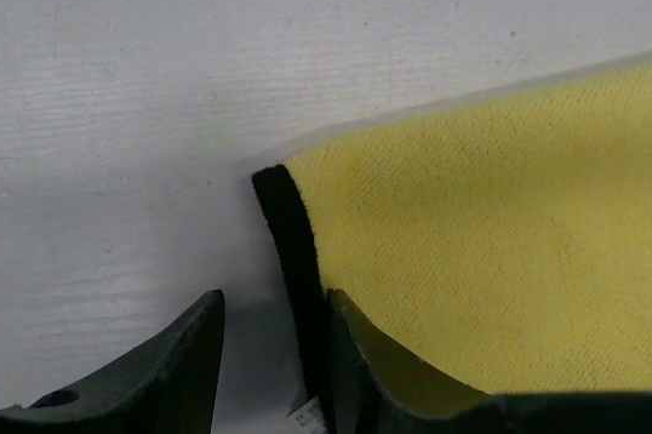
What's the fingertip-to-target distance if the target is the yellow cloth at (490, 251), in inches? 3.0 in
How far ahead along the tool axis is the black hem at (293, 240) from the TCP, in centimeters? 1.5 cm
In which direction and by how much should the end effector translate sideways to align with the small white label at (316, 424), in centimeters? right by 1.3 cm
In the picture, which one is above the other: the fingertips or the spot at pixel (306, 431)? the fingertips
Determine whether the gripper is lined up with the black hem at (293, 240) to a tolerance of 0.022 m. yes
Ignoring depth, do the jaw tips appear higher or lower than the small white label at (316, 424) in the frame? higher
